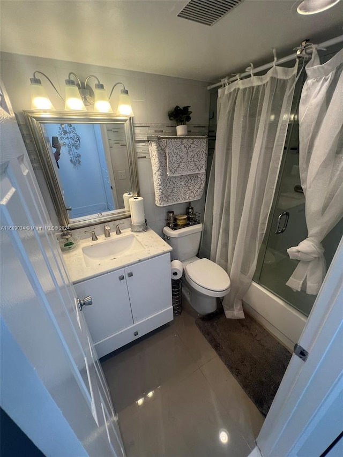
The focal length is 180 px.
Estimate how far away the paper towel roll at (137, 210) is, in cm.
154.3
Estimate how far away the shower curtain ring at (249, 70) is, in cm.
121.4
